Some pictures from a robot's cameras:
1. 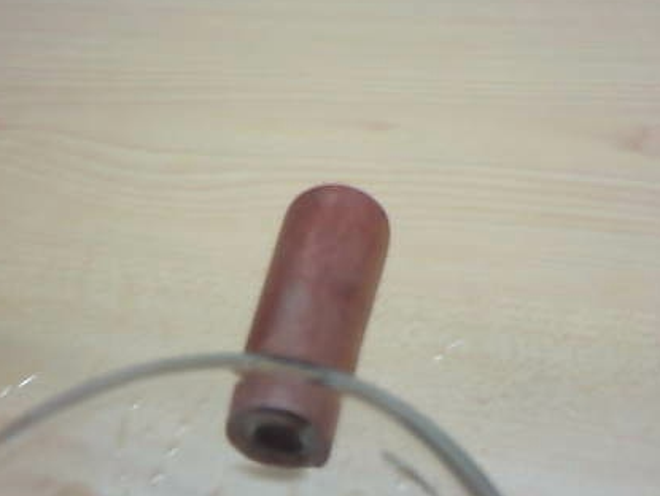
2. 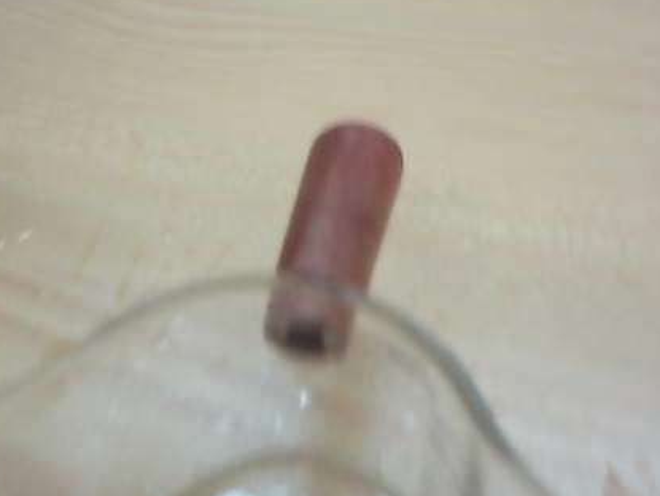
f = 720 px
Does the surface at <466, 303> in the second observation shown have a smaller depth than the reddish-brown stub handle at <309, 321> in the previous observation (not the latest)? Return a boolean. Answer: false
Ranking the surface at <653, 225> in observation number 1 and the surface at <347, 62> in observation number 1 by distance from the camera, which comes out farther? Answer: surface at <347, 62> in observation number 1
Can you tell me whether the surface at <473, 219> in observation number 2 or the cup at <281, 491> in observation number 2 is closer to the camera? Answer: cup at <281, 491> in observation number 2
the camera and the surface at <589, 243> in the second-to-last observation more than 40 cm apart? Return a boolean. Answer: false
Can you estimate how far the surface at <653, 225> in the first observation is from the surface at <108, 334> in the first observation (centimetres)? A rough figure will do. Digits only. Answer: 17
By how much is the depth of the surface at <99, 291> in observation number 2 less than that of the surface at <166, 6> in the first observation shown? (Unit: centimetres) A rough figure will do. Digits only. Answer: 22
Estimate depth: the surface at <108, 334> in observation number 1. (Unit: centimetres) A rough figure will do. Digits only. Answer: 21
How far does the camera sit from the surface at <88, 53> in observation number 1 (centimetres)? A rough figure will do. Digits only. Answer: 35
